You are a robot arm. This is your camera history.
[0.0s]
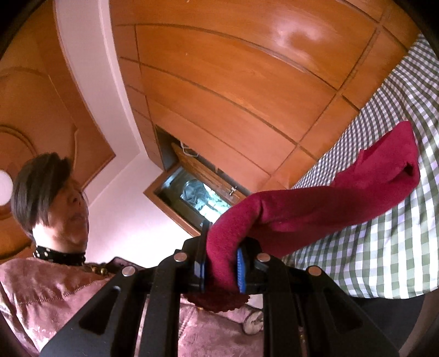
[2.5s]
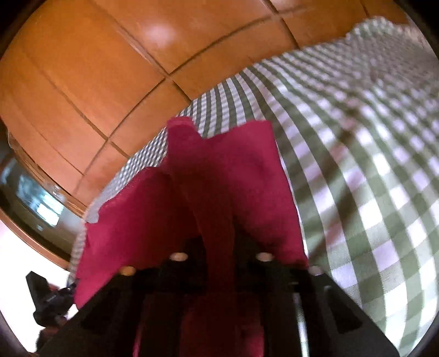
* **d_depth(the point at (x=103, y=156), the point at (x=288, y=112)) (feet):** 1.6
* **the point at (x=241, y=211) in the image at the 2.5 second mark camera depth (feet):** 0.4
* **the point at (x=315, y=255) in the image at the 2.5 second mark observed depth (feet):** 0.3
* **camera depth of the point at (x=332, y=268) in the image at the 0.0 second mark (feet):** 0.8
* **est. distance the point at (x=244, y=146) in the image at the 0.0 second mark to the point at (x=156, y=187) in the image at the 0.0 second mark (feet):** 6.5
